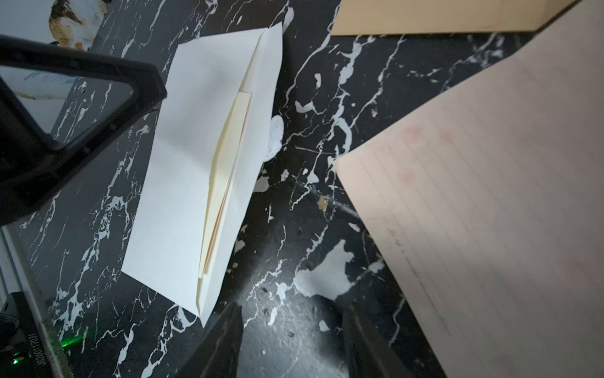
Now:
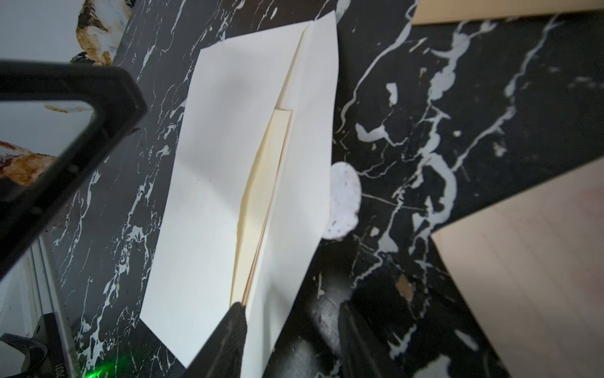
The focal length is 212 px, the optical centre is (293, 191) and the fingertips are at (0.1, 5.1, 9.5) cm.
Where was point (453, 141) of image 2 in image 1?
[351, 109]
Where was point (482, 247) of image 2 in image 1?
[358, 166]
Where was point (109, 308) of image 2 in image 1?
[88, 272]
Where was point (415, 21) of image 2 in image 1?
[332, 33]
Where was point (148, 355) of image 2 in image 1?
[130, 300]
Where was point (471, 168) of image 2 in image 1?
[359, 125]
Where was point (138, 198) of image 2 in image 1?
[118, 172]
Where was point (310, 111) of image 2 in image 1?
[264, 93]
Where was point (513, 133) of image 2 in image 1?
[381, 103]
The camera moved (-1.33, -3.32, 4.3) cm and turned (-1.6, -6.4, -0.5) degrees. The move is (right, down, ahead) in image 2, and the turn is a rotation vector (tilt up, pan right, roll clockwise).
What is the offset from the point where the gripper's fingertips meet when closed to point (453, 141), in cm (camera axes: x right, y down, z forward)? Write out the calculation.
Same point in image 1: (351, 109)
Lens distortion: small
With the camera's turn undone = (351, 109) rotated by (1.6, 6.4, 0.5) degrees = (379, 99)
Disparity in x = 379 - 453 = -74 px
Pixels from centre = 379 - 293 = 86 px
Depth = (focal length · move right - pixels from centre · move ahead) / disparity = (212 · (-1.33) - 86 · 4.3) / (-74) = (-281.96 - 369.8) / (-74) = -651.76 / (-74) = 8.8 cm
Right of the camera = (x - centre x) · depth / focal length = (453 - 293) · 8.8 / 212 = 6.6 cm
Down from the camera = (y - centre y) · depth / focal length = (141 - 191) · 8.8 / 212 = -2.1 cm
Offset = (right, down, depth) - fingertips = (6.6, -2.1, 8.8) - (0.1, 5.1, 9.5) = (6.5, -7.2, -0.7) cm
Between the fingers? no
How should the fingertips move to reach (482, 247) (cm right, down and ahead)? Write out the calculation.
Same point in image 1: (358, 166)
Lens distortion: small
With the camera's turn undone = (358, 166) rotated by (1.6, 6.4, 0.5) degrees = (386, 159)
Disparity in x = 386 - 482 = -96 px
Pixels from centre = 386 - 293 = 93 px
Depth = (focal length · move right - pixels from centre · move ahead) / disparity = (212 · (-1.33) - 93 · 4.3) / (-96) = (-281.96 - 399.9) / (-96) = -681.86 / (-96) = 7.1 cm
Right of the camera = (x - centre x) · depth / focal length = (482 - 293) · 7.1 / 212 = 6.3 cm
Down from the camera = (y - centre y) · depth / focal length = (247 - 191) · 7.1 / 212 = 1.9 cm
Offset = (right, down, depth) - fingertips = (6.3, 1.9, 7.1) - (0.1, 5.1, 9.5) = (6.2, -3.2, -2.4) cm
Between the fingers? no
